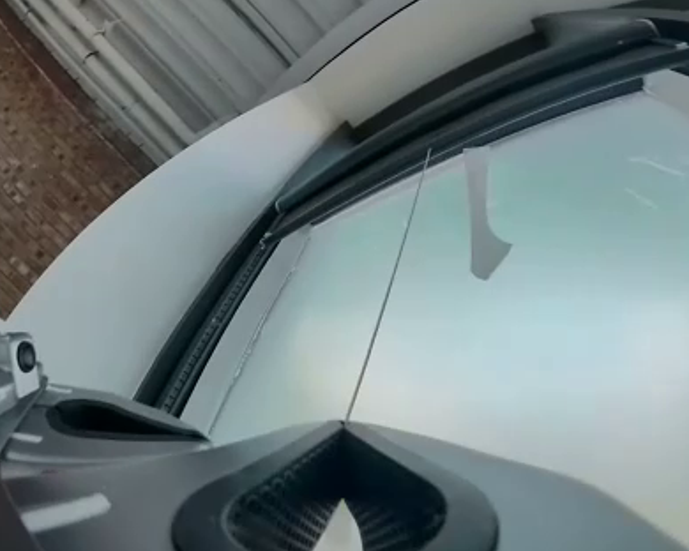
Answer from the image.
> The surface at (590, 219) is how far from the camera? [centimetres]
Roughly 20.1 centimetres.
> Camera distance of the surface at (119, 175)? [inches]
Roughly 49.2 inches from the viewpoint.
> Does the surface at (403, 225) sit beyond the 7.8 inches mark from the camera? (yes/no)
Yes.
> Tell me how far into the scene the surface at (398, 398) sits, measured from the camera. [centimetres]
Its depth is about 21.3 centimetres.
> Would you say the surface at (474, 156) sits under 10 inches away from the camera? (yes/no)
No.
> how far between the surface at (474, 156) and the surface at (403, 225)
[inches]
roughly 7.0 inches
